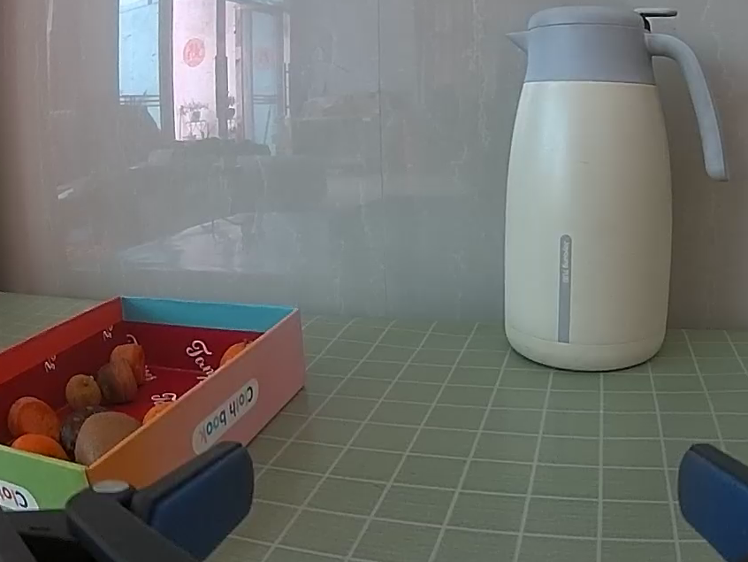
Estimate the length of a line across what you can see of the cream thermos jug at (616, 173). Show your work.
Real size ≈ 26.7 cm
Opposite edges: (613, 368), (619, 8)
Size in pixels = √((619 − 613)² + (368 − 8)²) = 360 px
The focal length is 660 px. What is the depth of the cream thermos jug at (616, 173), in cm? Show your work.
Depth = focal length × real size ÷ size in pixels = 660 × 26.7 ÷ 360 = 49.0 cm
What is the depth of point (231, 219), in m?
0.677
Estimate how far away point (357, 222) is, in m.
0.646
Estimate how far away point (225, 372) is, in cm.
35.6
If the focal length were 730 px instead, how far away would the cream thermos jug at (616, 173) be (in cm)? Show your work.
Depth = focal length × real size ÷ size in pixels = 730 × 26.7 ÷ 360 = 54.1 cm
